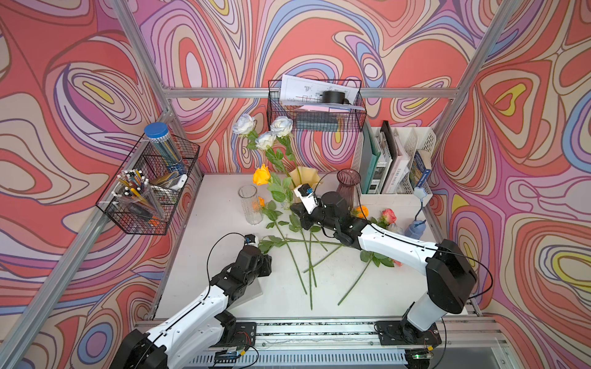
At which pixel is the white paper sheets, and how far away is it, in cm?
(295, 90), 87.1 cm
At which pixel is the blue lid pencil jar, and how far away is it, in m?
(158, 132), 0.701 m
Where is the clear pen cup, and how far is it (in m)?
(132, 189), 0.576 m
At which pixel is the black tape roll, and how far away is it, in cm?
(339, 97), 83.7 cm
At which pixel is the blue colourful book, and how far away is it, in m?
(420, 169), 1.018 m
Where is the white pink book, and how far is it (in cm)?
(400, 162), 89.3 cm
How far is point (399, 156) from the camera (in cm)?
86.7
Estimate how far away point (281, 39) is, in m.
0.799
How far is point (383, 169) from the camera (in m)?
0.942
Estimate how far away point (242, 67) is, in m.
0.863
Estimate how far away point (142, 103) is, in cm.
81.6
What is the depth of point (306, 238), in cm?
97.8
